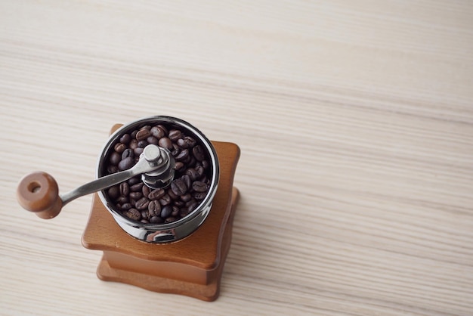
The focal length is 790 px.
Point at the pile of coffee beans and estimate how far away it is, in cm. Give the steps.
Location: (166, 196)
Opposite edges: (109, 198), (207, 153)
Apparent span = sqrt((207 - 109)**2 + (198 - 153)**2) = 108 px
Physical span ~ 8.1 cm
Distance = focal length * physical span / apparent span = 790 * 8.1 / 108 = 59.2 cm
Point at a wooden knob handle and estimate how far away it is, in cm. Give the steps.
Location: (39, 194)
Opposite edges: (23, 177), (57, 214)
Apparent span = sqrt((57 - 23)**2 + (214 - 177)**2) = 50 px
Physical span ~ 3.3 cm
Distance = focal length * physical span / apparent span = 790 * 3.3 / 50 = 52.1 cm
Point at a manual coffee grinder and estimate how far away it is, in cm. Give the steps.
Location: (157, 237)
Opposite edges: (21, 180), (231, 227)
Apparent span = sqrt((231 - 21)**2 + (227 - 180)**2) = 215 px
Physical span ~ 16.7 cm
Distance = focal length * physical span / apparent span = 790 * 16.7 / 215 = 61.4 cm
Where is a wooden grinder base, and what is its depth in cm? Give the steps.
Location: (174, 257)
Opposite edges: (97, 275), (233, 215)
Apparent span = sqrt((233 - 97)**2 + (275 - 215)**2) = 149 px
Physical span ~ 12.0 cm
Distance = focal length * physical span / apparent span = 790 * 12.0 / 149 = 63.6 cm
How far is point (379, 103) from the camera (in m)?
0.786
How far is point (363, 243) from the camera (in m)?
0.718
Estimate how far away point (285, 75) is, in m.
0.796
